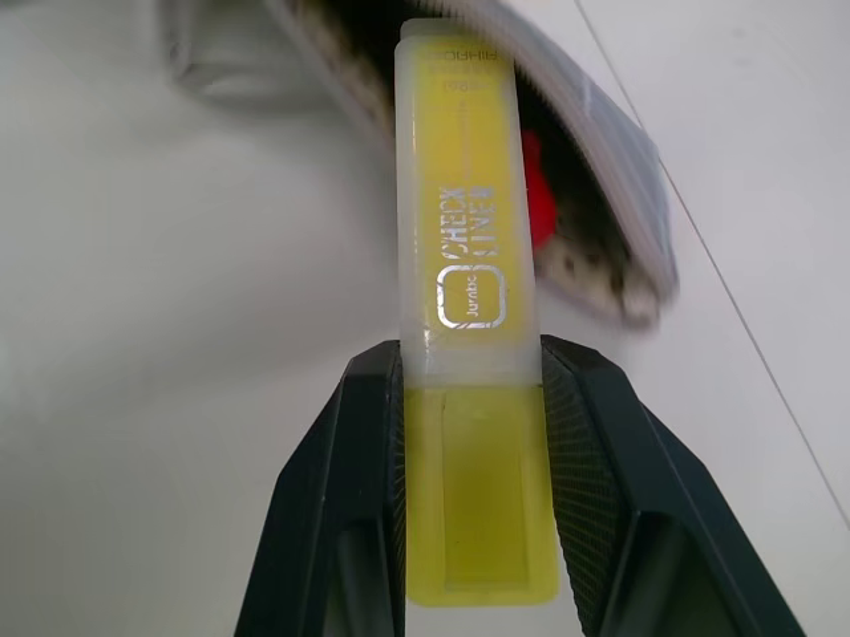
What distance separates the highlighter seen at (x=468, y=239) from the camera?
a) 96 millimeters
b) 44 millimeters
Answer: a)
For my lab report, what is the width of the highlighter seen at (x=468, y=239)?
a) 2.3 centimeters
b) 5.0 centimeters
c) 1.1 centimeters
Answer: a)
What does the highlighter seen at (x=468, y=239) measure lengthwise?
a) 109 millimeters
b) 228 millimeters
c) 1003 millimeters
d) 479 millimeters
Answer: a)
